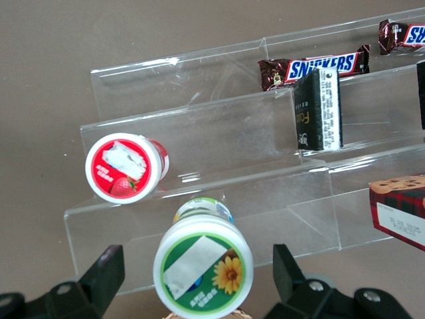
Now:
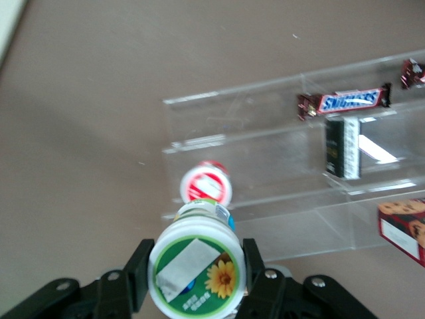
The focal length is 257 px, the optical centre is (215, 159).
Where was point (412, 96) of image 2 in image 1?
[392, 64]
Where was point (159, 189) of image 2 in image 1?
[87, 185]
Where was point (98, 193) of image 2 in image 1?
[2, 194]
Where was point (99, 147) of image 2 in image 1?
[5, 132]
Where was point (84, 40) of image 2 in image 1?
out of view
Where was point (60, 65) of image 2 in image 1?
out of view
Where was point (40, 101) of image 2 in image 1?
out of view
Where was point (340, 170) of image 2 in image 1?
[316, 140]
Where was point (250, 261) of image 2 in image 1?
on the gripper
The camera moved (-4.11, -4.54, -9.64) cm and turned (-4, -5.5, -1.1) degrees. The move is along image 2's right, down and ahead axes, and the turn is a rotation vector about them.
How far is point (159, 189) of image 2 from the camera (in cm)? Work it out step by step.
Same point in image 1: (87, 185)
Lens distortion: small
Corrected for the turn = (87, 185) rotated by (4, 5.5, 1.1) degrees = (117, 164)
Parallax in x = 117 - 159 = -42 px
Pixels from centre = 117 - 215 = -98 px
Depth = (focal length × move right - pixels from centre × move ahead) / parallax = (257 × (-4.11) - (-98) × (-9.64)) / (-42) = (-1056.27 - 944.72) / (-42) = -2000.99 / (-42) = 47.6 cm
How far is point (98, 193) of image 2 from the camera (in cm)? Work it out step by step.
Same point in image 1: (2, 194)
Lens distortion: small
Corrected for the turn = (2, 194) rotated by (4, 5.5, 1.1) degrees = (41, 171)
Parallax in x = 41 - 98 = -57 px
Pixels from centre = 41 - 215 = -174 px
Depth = (focal length × move right - pixels from centre × move ahead) / parallax = (257 × (-4.11) - (-174) × (-9.64)) / (-57) = (-1056.27 - 1677.36) / (-57) = -2733.63 / (-57) = 48.0 cm
